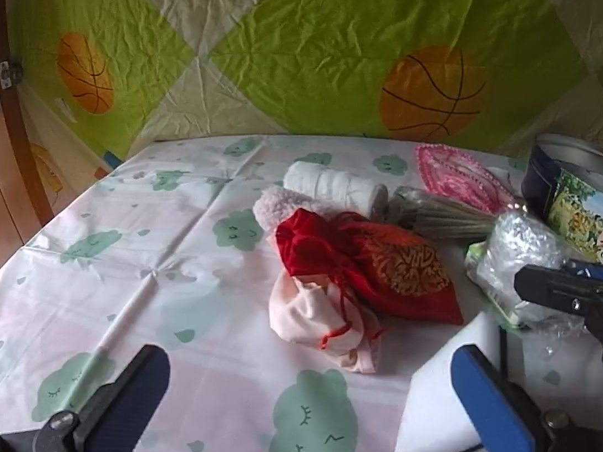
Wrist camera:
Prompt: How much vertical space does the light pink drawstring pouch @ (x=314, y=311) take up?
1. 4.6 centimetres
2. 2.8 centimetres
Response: 1.

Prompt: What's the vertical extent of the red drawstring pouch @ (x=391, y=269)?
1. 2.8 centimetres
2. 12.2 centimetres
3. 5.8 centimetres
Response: 3.

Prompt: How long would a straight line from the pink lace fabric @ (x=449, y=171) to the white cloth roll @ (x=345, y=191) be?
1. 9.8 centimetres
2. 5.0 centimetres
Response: 1.

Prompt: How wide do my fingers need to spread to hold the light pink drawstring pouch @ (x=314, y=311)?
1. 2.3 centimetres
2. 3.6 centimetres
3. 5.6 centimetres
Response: 2.

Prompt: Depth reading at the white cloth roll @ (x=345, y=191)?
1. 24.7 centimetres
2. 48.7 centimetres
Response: 1.

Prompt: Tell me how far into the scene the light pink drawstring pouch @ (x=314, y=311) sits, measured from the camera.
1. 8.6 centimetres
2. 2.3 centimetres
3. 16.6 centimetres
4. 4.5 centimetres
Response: 3.

